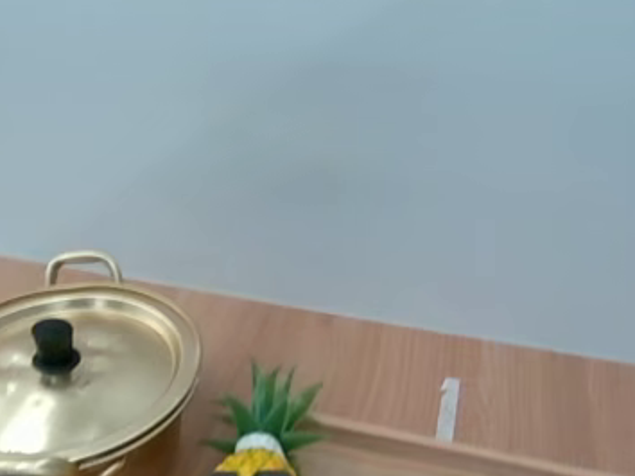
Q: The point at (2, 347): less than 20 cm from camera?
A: No
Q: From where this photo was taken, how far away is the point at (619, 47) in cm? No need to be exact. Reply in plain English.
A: In camera coordinates, the point at (619, 47) has a depth of 45 cm.
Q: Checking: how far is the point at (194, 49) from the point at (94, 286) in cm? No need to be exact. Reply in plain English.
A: The actual distance between the point at (194, 49) and the point at (94, 286) is close to 18 cm.
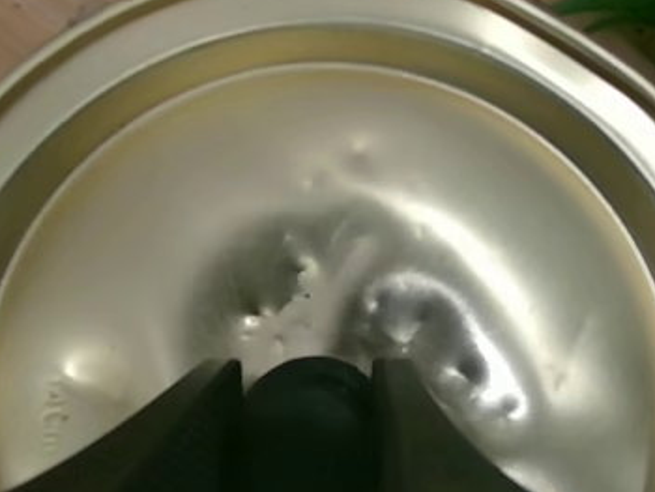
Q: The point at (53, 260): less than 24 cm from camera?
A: Yes
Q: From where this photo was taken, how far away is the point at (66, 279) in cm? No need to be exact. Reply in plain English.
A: In camera coordinates, the point at (66, 279) has a depth of 16 cm.
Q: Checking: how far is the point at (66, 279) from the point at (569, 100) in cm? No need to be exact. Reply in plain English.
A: The actual distance between the point at (66, 279) and the point at (569, 100) is close to 11 cm.
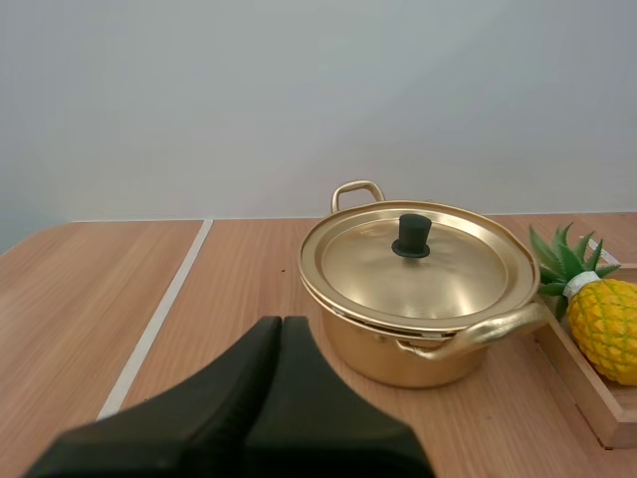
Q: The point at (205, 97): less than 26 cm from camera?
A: No
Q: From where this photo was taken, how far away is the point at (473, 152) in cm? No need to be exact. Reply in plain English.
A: In camera coordinates, the point at (473, 152) has a depth of 46 cm.
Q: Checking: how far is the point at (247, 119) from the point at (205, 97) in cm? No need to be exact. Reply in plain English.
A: The actual distance between the point at (247, 119) and the point at (205, 97) is close to 5 cm.
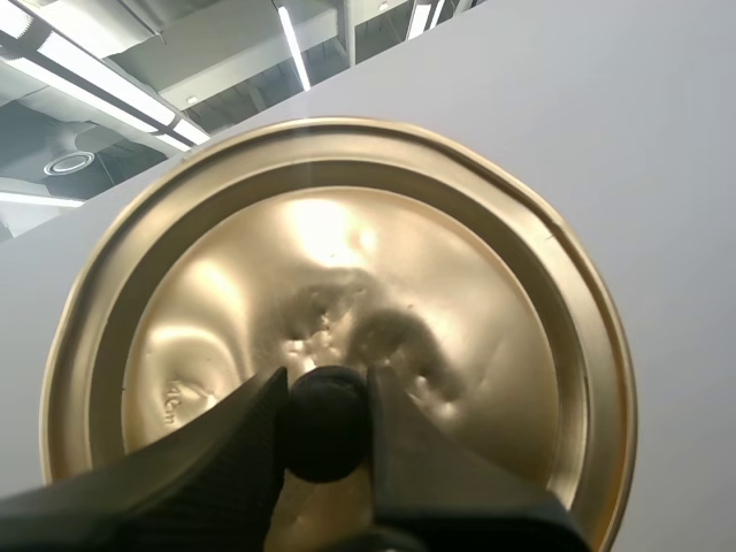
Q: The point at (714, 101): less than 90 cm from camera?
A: Yes
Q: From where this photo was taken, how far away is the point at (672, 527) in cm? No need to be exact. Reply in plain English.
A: In camera coordinates, the point at (672, 527) has a depth of 32 cm.
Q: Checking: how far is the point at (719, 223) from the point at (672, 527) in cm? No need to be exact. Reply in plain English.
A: The actual distance between the point at (719, 223) and the point at (672, 527) is close to 24 cm.
